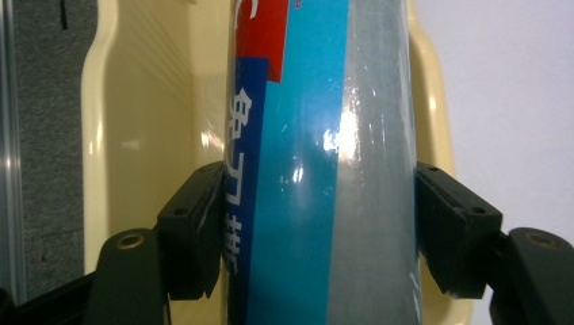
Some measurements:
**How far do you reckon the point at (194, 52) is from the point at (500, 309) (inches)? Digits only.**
11.7

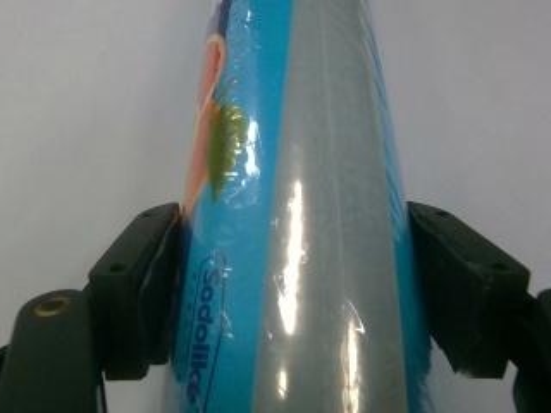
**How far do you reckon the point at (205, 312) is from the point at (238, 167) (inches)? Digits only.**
1.2

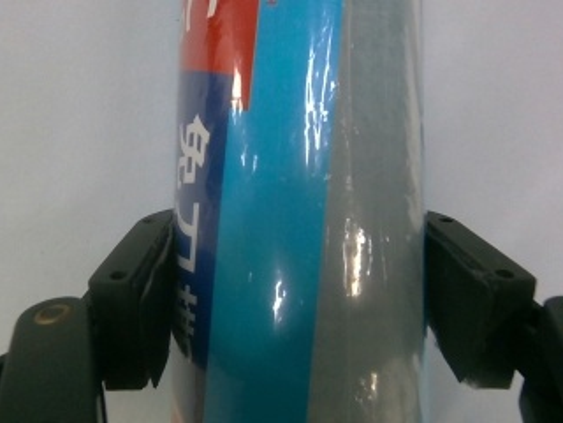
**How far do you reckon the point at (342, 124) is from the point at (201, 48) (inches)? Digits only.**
1.3

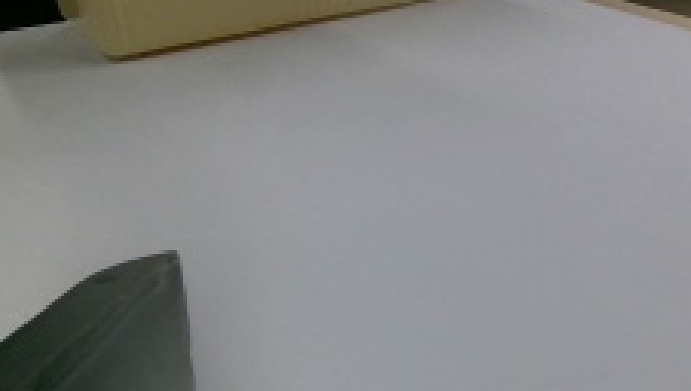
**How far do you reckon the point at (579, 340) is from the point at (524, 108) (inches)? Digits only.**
7.8

